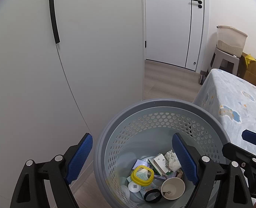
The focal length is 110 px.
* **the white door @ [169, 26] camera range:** 116.7 centimeters.
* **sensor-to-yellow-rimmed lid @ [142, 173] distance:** 31.4 centimeters.
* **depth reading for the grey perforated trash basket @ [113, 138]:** 22.4 centimeters.
